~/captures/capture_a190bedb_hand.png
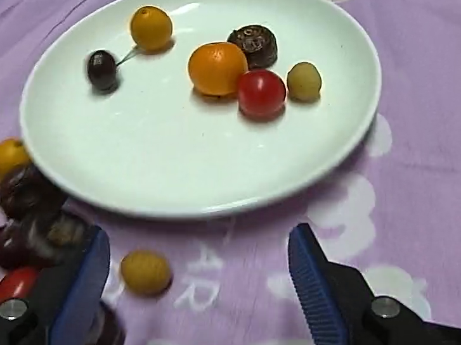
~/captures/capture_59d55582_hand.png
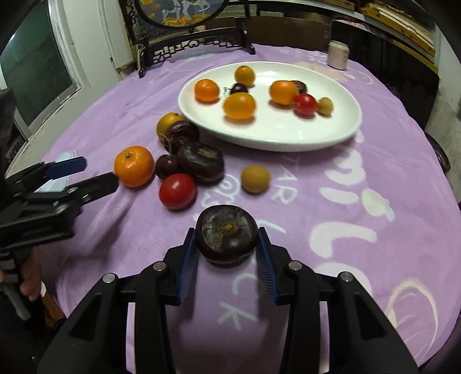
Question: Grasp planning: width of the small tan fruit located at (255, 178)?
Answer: 2.6 centimetres

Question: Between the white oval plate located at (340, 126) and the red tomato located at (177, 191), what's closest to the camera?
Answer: The red tomato

